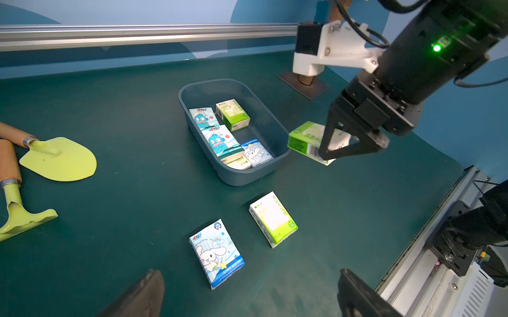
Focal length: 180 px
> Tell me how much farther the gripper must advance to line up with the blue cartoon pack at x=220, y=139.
about 10.2 in
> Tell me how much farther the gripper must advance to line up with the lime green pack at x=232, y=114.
about 13.7 in
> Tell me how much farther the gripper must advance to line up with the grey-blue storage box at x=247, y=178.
about 8.3 in
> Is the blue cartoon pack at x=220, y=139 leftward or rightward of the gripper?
left
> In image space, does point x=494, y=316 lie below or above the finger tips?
below
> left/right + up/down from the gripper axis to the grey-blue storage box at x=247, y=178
left 0.2 in, then down 2.6 in
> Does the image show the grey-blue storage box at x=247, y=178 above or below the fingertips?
above
